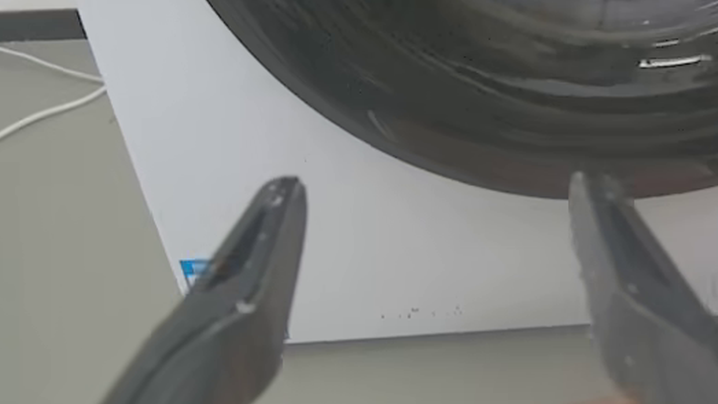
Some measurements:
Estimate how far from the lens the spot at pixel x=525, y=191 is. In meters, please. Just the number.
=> 0.42
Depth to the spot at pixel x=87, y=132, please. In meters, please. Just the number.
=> 0.95
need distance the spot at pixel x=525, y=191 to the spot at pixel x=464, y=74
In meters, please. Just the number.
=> 0.09
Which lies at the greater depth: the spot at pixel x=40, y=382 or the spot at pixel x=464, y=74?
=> spot at pixel x=40, y=382
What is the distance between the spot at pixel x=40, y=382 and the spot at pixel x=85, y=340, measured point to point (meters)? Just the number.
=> 0.05
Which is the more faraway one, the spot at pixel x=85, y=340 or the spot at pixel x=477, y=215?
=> spot at pixel x=85, y=340
